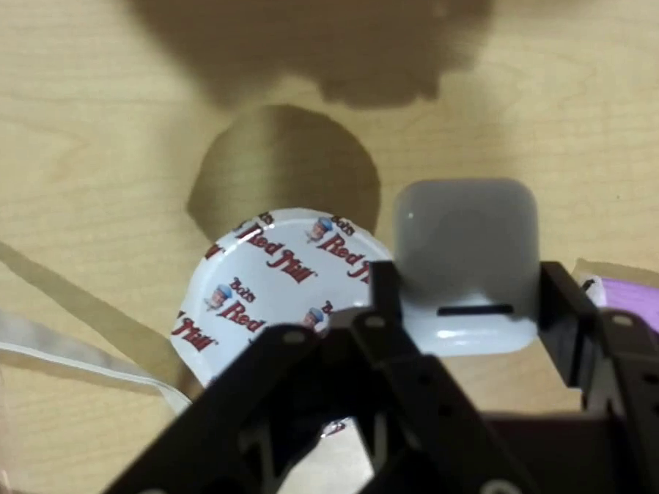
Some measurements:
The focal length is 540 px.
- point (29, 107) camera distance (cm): 30.5
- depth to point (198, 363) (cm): 23.8
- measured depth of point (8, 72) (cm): 30.2
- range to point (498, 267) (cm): 15.0
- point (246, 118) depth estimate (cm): 30.6
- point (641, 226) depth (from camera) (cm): 31.5
